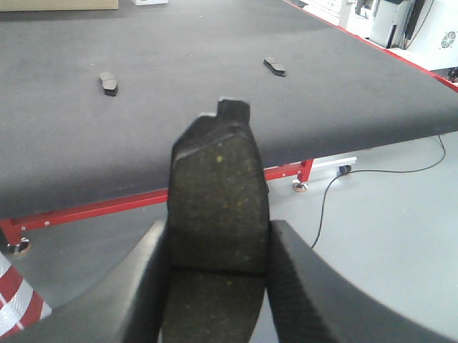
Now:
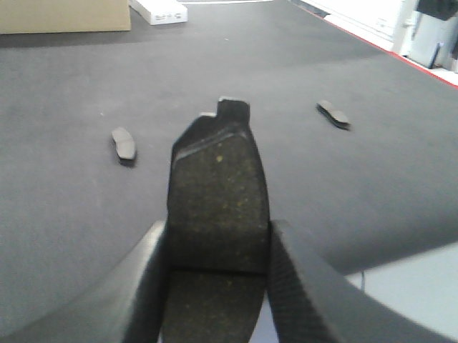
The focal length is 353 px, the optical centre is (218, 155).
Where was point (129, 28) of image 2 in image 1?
[117, 7]
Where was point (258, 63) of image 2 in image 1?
[223, 33]
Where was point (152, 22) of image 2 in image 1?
[137, 3]
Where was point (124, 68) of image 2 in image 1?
[111, 36]
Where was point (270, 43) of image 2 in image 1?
[236, 19]
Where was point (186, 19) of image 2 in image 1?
[167, 1]
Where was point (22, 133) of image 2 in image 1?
[30, 76]
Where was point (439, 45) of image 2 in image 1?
[394, 26]
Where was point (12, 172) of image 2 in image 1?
[25, 98]
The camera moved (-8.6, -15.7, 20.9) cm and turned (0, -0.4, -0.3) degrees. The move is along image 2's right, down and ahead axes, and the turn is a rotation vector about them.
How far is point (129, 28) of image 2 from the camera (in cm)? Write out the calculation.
In image 1: (117, 7)
Lens distortion: small
With the camera's turn undone = (117, 7) rotated by (0, 0.4, 0.3) degrees = (120, 7)
Parallax in y = 7 - 28 = -21 px
Pixels from centre = 7 - 155 = -148 px
Depth = (focal length * move down - pixels from centre * move ahead) / parallax = (353 * (-15.7) - (-148) * 20.9) / (-21) = (-5542.1 - (-3093.2)) / (-21) = -2448.9 / (-21) = 116.6 cm
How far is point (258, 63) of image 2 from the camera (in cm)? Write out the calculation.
In image 1: (223, 33)
Lens distortion: small
With the camera's turn undone = (223, 33) rotated by (0, 0.4, 0.3) degrees = (226, 33)
Parallax in x = 226 - 258 = -32 px
Pixels from centre = 226 - 218 = 8 px
Depth = (focal length * move right - pixels from centre * move ahead) / parallax = (353 * (-8.6) - 8 * 20.9) / (-32) = (-3035.8 - 167.2) / (-32) = -3203 / (-32) = 100.1 cm
